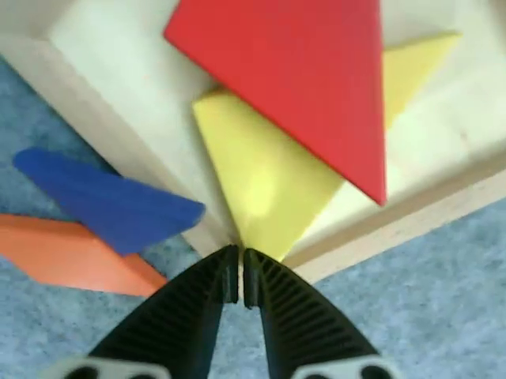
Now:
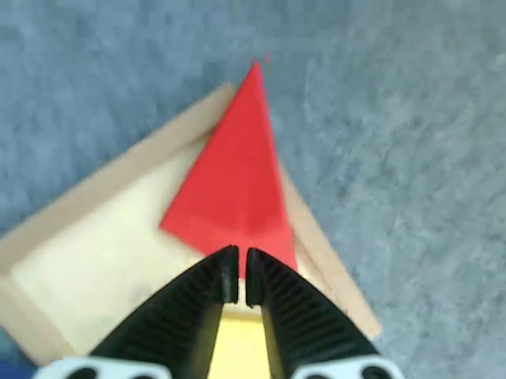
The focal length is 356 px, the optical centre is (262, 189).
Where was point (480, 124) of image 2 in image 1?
out of view
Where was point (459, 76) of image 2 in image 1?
out of view
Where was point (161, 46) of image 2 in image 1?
out of view
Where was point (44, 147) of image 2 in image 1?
out of view
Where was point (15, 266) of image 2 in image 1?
[63, 33]
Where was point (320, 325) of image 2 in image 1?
on the gripper
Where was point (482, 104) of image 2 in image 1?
out of view
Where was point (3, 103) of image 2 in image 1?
out of view
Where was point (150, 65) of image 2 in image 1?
out of view
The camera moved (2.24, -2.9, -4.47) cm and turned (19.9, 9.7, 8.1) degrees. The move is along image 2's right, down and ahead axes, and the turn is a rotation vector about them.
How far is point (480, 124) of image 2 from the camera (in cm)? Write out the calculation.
Same point in image 1: out of view, so can't triangulate
Depth by eye ≈ 15.3 cm
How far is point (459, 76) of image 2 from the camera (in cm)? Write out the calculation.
Same point in image 1: out of view, so can't triangulate
Depth by eye ≈ 14.8 cm
